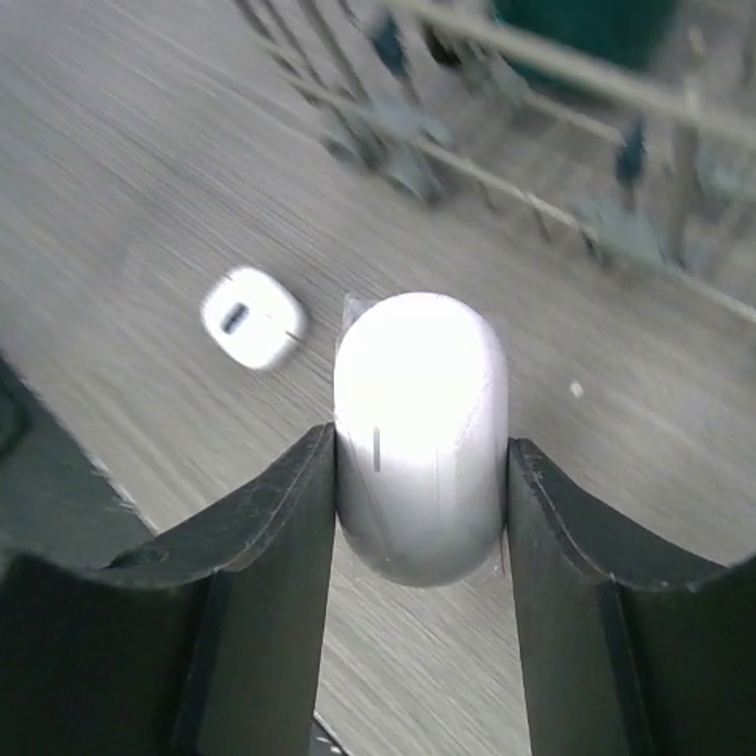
Is the width of the white oval capsule at (419, 370) above 7.3 cm?
(1) Yes
(2) No
Answer:
2
How long is the white oval capsule at (419, 370)?
(1) 6.4 cm
(2) 11.8 cm
Answer:
1
